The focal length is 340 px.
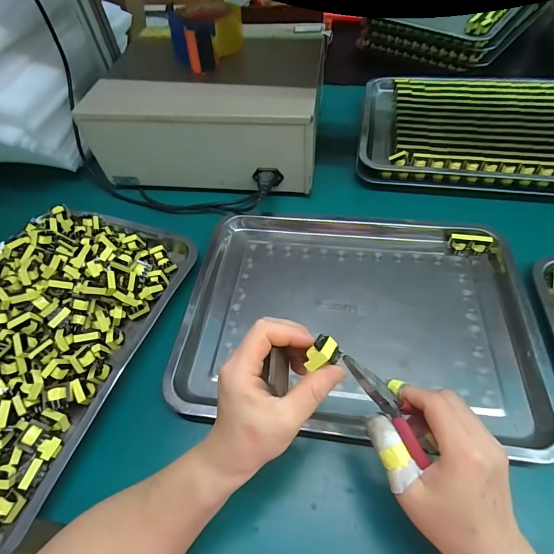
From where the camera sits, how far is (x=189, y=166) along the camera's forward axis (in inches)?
21.20

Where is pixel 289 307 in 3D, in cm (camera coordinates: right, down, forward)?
(1.6, 3.8, 42.7)

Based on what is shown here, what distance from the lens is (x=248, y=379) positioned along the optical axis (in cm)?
23.1

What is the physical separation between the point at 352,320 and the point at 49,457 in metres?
0.339

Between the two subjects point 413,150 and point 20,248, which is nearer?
point 20,248

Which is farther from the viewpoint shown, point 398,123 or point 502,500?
point 398,123

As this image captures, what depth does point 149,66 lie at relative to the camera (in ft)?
2.000

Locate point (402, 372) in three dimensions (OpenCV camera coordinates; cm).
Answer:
(13.5, 10.3, 36.8)

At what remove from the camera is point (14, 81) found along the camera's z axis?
19.33 inches

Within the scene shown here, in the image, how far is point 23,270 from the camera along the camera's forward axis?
38.0cm

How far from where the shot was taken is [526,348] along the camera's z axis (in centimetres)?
36.7

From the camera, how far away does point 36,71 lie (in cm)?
52.0

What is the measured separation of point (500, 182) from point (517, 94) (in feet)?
0.630

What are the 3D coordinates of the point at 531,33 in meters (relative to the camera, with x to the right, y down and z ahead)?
(0.563, -0.539, 0.758)

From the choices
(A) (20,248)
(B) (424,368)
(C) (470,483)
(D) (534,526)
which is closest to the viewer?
(C) (470,483)

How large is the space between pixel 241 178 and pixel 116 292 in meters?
0.251

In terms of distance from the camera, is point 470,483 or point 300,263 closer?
point 470,483

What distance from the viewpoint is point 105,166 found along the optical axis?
0.544m

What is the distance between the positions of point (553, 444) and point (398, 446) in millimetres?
181

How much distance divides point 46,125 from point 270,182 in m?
0.351

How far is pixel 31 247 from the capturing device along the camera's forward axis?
16.55 inches

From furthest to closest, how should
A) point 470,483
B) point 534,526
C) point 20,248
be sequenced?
point 20,248
point 534,526
point 470,483

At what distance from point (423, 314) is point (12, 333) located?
18.01 inches
